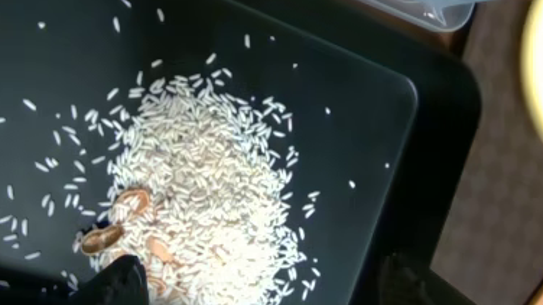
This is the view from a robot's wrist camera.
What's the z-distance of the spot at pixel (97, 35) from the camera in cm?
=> 21.4
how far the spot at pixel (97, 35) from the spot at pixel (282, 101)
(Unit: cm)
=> 9.7
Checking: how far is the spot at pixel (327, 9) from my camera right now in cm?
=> 22.8
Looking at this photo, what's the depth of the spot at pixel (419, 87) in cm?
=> 26.9
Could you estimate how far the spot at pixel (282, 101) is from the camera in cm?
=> 24.7
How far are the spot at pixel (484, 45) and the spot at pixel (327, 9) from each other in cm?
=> 11.5
